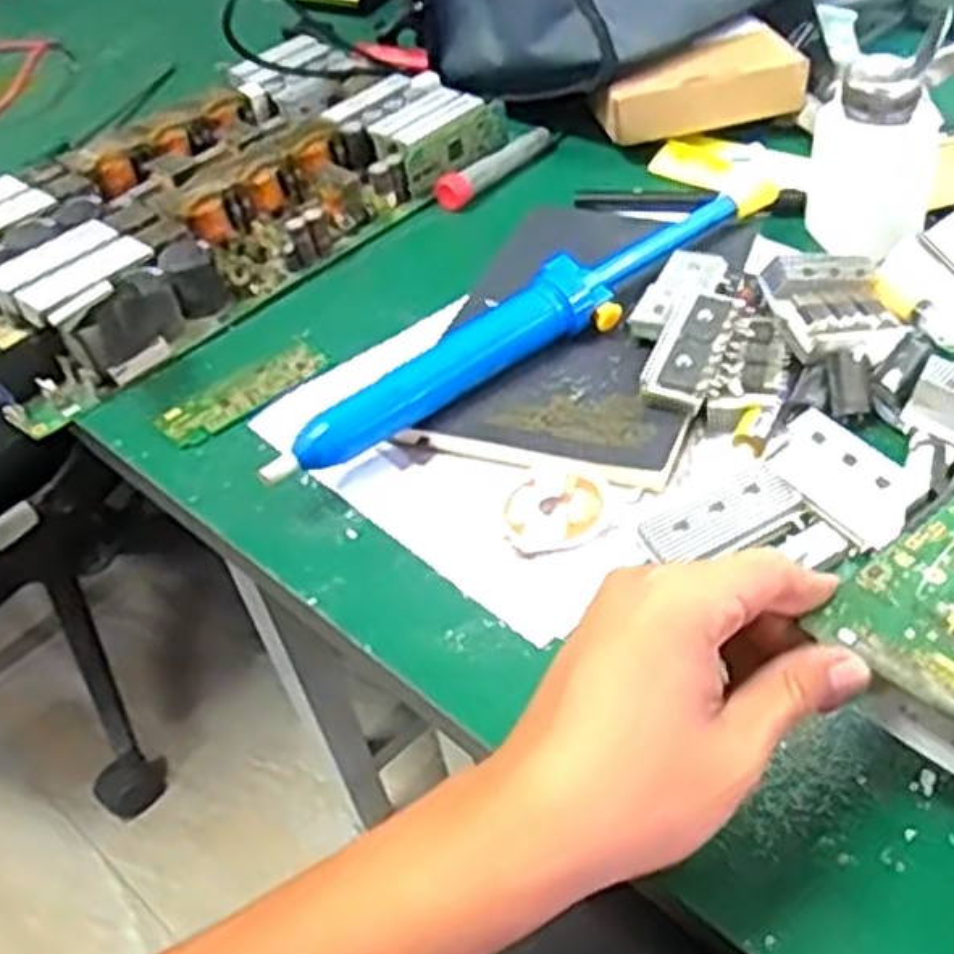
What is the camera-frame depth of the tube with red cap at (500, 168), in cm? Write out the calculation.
Edges: (436, 202), (546, 129)
True size across the view ≈ 8.4 cm
Size in the image = √((546 - 436)² + (202 - 129)²) = 132 px
Focal length ≈ 1090 px
Distance = focal length · true size / size in the image = 1090 · 8.4 / 132 = 69.4 cm
